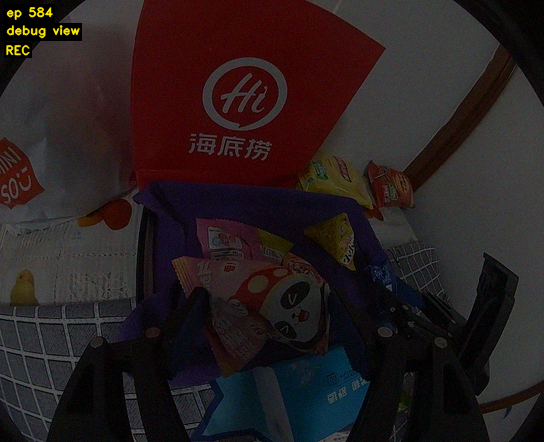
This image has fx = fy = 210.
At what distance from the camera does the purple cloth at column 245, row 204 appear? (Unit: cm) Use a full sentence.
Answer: The distance from the camera to the purple cloth at column 245, row 204 comes out to 28.1cm.
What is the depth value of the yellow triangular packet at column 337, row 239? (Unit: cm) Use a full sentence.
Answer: From where the picture was taken, the yellow triangular packet at column 337, row 239 is about 26.8cm away.
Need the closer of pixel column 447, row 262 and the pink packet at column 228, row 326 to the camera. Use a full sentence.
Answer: Checking pixel column 447, row 262 against the pink packet at column 228, row 326, the one with less depth is the pink packet at column 228, row 326.
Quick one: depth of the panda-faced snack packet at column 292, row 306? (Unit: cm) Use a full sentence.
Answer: The camera sees the panda-faced snack packet at column 292, row 306 at a depth of 10.7cm.
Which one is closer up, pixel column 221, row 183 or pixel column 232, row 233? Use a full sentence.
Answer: Of pixel column 221, row 183 and pixel column 232, row 233, nearest the camera position is pixel column 232, row 233.
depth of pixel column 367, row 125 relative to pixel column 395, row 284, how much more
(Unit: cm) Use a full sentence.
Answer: The distance from the camera to pixel column 367, row 125 exceeds that to pixel column 395, row 284 by 15.4cm.
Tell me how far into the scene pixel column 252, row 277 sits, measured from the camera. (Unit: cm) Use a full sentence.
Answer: The z-distance from the camera to pixel column 252, row 277 is 11.3cm.
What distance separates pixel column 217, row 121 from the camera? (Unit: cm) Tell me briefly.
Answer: The scene depth at pixel column 217, row 121 is 18.9cm.
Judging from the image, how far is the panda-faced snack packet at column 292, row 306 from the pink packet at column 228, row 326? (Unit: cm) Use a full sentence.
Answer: The real-world distance between the panda-faced snack packet at column 292, row 306 and the pink packet at column 228, row 326 is approximately 4.0cm.
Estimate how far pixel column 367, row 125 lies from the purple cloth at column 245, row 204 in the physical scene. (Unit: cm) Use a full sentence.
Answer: The purple cloth at column 245, row 204 and pixel column 367, row 125 are 32.0cm apart.
